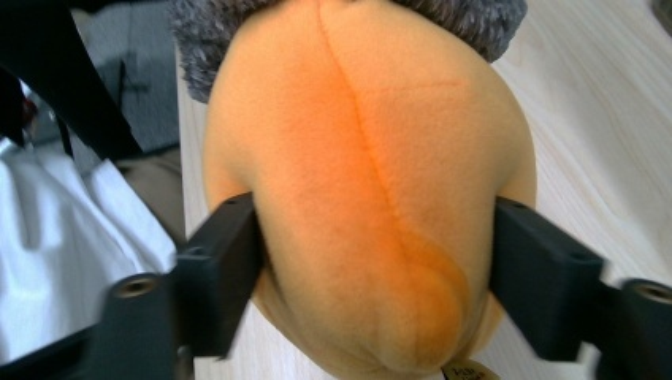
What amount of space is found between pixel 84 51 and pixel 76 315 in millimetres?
307

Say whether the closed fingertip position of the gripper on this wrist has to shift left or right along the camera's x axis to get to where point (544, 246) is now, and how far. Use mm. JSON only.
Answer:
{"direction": "right", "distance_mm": 34}

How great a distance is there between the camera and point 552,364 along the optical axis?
6.01 inches

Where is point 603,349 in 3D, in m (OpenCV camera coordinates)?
(0.050, 0.030, 0.064)

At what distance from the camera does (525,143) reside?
0.09 meters

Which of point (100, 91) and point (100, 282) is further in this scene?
point (100, 91)

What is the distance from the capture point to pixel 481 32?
4.54 inches

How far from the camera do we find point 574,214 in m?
0.18

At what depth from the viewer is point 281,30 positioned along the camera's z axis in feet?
0.28

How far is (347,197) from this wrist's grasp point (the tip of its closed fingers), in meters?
0.04

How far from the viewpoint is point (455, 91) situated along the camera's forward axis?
0.262 ft

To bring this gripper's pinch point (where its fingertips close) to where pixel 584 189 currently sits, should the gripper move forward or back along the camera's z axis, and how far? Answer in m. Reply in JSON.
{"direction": "forward", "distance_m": 0.077}

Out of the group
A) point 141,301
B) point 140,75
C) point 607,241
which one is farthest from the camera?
point 140,75

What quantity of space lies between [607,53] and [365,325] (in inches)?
10.45

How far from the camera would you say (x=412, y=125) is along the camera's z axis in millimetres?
77

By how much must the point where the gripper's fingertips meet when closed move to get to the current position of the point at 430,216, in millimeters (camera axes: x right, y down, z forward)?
(12, -1, -37)

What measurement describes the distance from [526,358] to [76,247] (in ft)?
0.98

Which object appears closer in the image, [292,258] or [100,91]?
[292,258]

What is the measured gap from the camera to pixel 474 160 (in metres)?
0.08

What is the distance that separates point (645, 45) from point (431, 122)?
0.25 meters

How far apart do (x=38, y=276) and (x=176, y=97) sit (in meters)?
1.11

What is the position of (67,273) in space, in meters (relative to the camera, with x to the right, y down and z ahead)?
(-0.185, 0.058, 0.236)

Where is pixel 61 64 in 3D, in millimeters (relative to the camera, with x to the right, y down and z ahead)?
(-294, -135, 366)

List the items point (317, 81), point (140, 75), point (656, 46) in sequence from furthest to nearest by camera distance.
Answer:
1. point (140, 75)
2. point (656, 46)
3. point (317, 81)

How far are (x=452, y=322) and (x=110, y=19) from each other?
1.88 m

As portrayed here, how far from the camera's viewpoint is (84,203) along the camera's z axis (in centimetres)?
28.8

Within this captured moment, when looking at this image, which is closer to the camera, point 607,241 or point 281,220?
point 281,220
